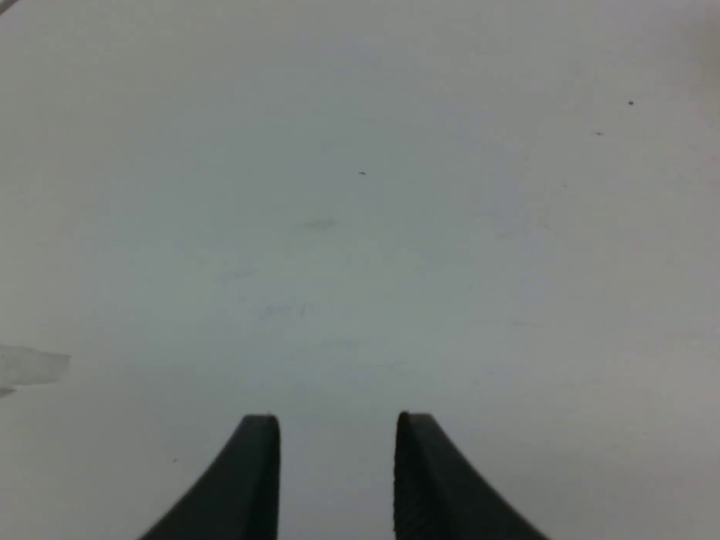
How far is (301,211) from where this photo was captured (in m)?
0.353

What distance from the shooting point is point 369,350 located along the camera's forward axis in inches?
11.34

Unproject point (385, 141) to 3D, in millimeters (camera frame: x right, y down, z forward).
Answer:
(15, -75, 408)

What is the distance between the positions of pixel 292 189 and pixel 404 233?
65 millimetres

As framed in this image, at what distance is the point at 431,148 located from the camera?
40.6 centimetres

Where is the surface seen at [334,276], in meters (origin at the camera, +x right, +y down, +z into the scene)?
(-0.012, 0.003, 0.319)

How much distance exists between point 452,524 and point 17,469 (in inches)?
7.90

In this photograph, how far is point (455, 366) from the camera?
0.286m

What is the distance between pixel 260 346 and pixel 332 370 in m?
0.032

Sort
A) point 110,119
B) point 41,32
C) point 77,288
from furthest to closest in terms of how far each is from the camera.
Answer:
point 41,32
point 110,119
point 77,288

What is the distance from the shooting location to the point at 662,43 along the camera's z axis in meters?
0.538

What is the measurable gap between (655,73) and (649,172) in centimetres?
13.1

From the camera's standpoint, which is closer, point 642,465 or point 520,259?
point 642,465

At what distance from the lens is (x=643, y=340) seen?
30.7cm

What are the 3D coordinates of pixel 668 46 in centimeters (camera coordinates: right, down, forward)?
(22.5, -16.4, 53.4)

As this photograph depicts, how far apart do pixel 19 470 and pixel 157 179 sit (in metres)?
0.175

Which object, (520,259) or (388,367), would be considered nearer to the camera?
(388,367)

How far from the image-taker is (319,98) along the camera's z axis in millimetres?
438

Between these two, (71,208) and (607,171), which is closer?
(71,208)

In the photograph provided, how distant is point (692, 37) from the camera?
549 millimetres

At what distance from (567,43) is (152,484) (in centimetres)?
43.7

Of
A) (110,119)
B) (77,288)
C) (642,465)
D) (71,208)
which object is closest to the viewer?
(642,465)

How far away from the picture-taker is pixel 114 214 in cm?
33.8
